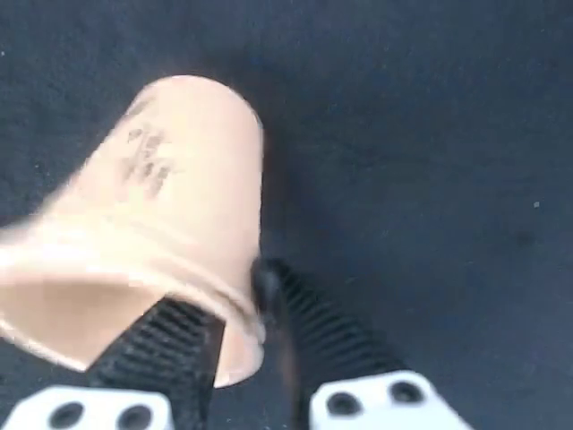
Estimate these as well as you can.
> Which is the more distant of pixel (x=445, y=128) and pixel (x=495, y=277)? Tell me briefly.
Pixel (x=495, y=277).
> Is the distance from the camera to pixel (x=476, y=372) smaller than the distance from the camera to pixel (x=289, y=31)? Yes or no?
No.
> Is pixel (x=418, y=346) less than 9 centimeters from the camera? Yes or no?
No.
